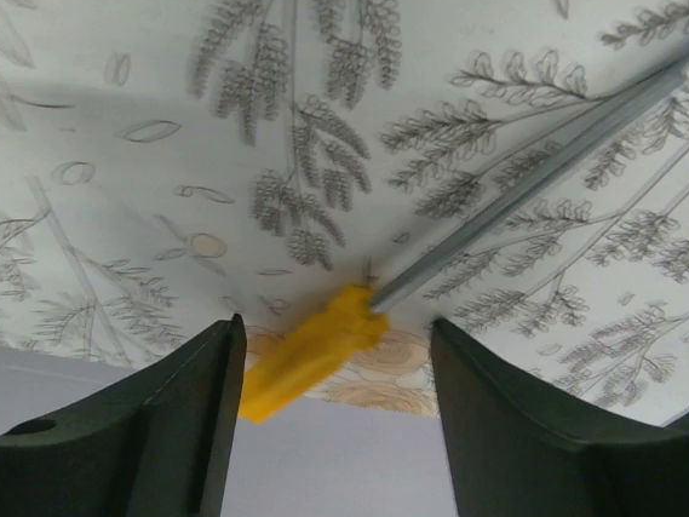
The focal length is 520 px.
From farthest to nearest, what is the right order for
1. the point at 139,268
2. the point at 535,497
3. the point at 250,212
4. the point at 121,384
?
the point at 139,268
the point at 250,212
the point at 121,384
the point at 535,497

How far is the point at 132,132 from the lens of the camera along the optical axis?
105 millimetres

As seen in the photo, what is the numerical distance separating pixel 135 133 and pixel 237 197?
2.5cm

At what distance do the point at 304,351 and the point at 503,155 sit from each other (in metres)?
0.08

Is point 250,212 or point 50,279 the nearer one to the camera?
point 250,212

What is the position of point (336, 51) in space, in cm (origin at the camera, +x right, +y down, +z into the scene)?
(-0.1, -3.5, 8.8)

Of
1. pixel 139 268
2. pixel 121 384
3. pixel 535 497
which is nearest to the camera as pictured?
pixel 535 497

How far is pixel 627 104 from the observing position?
0.09 m

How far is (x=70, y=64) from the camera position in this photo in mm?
95

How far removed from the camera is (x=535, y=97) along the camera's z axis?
0.297 ft

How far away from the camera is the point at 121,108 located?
0.10 m

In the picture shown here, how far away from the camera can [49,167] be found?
0.12 meters

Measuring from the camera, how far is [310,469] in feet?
0.71

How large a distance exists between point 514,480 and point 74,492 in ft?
0.20

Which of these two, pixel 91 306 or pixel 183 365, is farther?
pixel 91 306

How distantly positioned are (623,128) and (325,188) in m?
0.06

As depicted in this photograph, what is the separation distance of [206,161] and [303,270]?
39 mm

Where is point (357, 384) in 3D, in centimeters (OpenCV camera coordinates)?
(0.5, 4.4, 18.2)

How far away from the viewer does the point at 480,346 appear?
117 mm

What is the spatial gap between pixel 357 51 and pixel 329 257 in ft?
0.18

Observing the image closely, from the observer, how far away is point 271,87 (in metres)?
0.09

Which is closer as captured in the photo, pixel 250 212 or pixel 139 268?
pixel 250 212

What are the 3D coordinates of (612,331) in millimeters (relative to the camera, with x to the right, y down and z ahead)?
(74, 20, 142)
